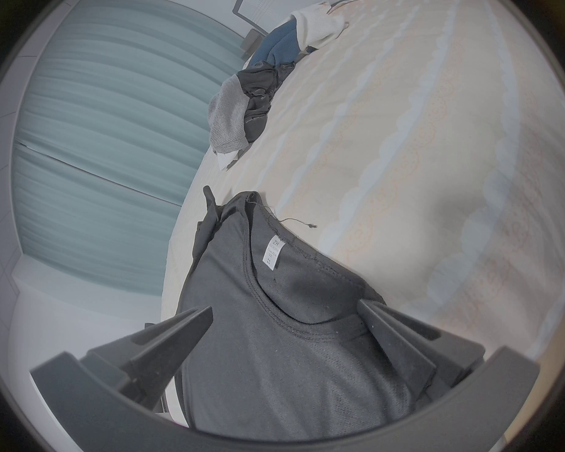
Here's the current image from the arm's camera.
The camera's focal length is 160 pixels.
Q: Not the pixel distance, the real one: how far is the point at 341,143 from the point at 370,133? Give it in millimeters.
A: 28mm
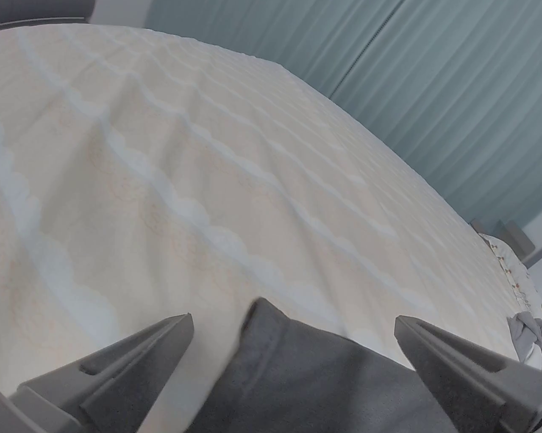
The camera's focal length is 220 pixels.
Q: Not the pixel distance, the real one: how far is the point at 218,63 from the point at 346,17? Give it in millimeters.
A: 1053mm
